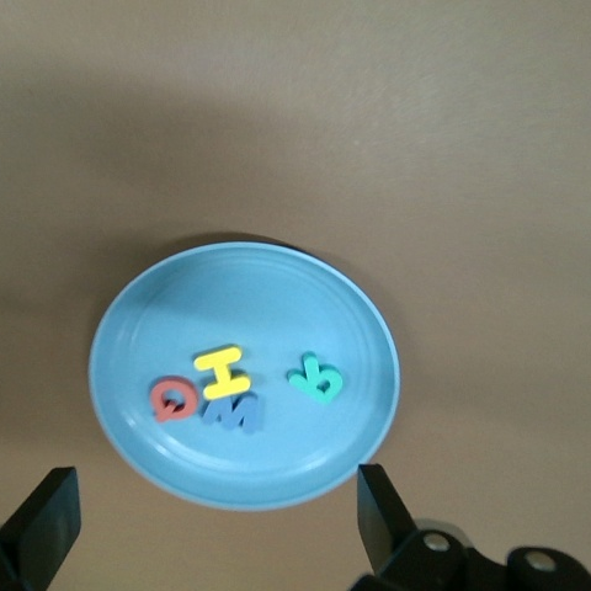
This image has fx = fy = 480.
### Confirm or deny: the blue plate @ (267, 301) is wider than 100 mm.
Yep

